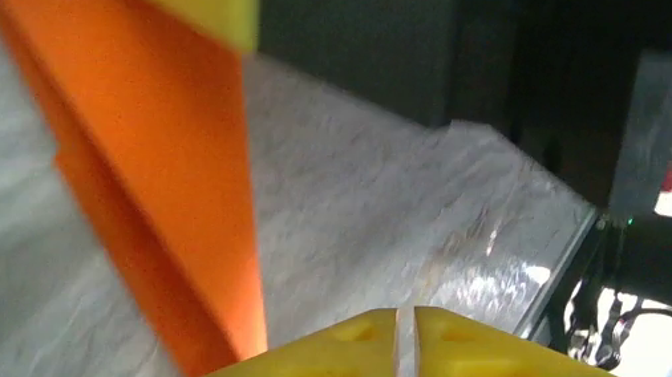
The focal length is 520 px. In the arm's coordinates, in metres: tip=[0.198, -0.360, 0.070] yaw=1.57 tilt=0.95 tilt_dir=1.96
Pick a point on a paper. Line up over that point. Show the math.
Paper: pixel (137, 153)
Going straight down, the gripper lands at: (225, 265)
Offset right in the picture ≈ -0.019 m
Offset up in the picture ≈ 0.031 m
Picture right, in the arm's axes = (cos(yaw), sin(yaw)) = (cos(1.57), sin(1.57)) = (0.001, 1.000)
Picture up, in the arm's axes = (-sin(yaw), cos(yaw)) = (-1.000, 0.001)
Move = offset right × picture right + offset up × picture up = -0.019 × (0.001, 1.000) + 0.031 × (-1.000, 0.001) = (-0.031, -0.019) m
Goal = tip + move = (0.198, -0.360) + (-0.031, -0.019) = (0.167, -0.379) m
Length of the move = √((-0.031)² + (-0.019)²) = 0.036 m
Lined up already (within 0.02 m)? 0.036 ≥ 0.02, so no
